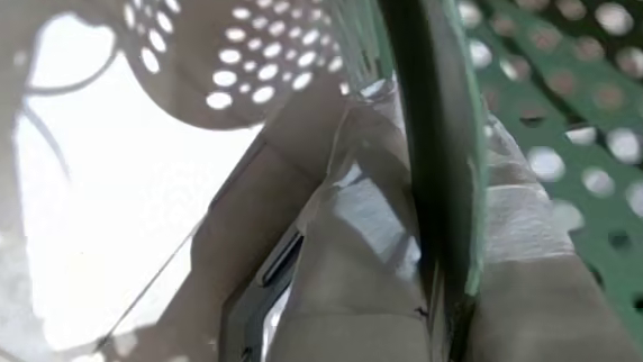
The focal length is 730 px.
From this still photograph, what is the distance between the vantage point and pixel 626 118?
28.1 centimetres

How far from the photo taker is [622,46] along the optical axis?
11.55 inches

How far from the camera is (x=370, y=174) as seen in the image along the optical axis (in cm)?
10.8

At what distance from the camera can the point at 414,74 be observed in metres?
0.096

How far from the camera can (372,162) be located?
4.34 inches

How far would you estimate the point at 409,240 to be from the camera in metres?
0.101

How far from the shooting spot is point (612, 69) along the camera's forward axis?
0.958 feet

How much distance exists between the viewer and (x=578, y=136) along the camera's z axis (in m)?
0.280
